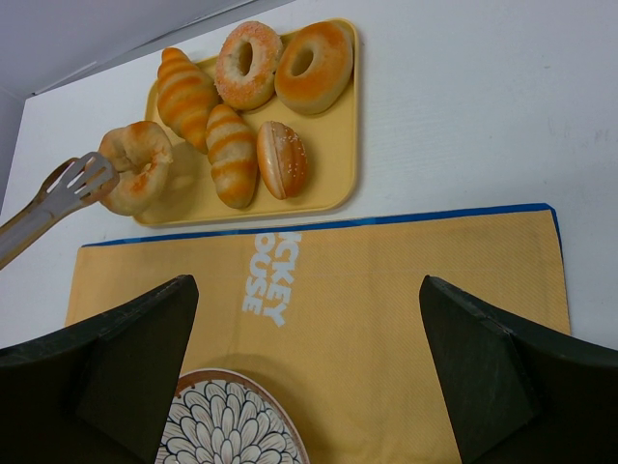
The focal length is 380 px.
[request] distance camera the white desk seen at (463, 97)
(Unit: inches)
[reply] 13.6
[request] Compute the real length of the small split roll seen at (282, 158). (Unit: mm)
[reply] 75
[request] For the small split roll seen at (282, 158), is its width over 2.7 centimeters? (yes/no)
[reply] Yes
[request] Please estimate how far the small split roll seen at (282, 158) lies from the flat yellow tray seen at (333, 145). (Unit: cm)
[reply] 6.2
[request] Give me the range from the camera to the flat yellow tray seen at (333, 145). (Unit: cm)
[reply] 39.1
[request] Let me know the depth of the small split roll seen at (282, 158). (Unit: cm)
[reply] 36.0
